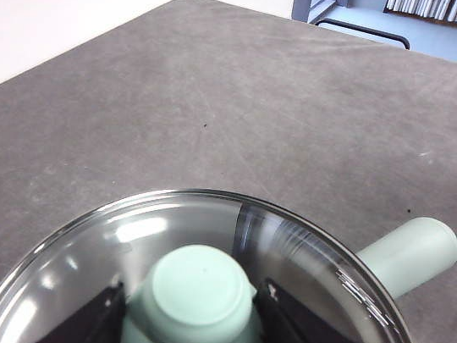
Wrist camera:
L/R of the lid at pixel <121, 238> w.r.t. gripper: left
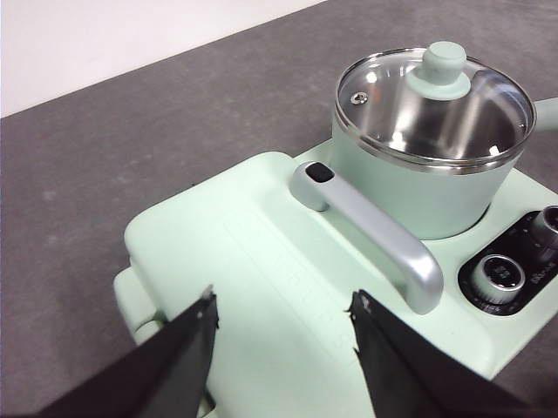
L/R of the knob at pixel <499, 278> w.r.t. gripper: right
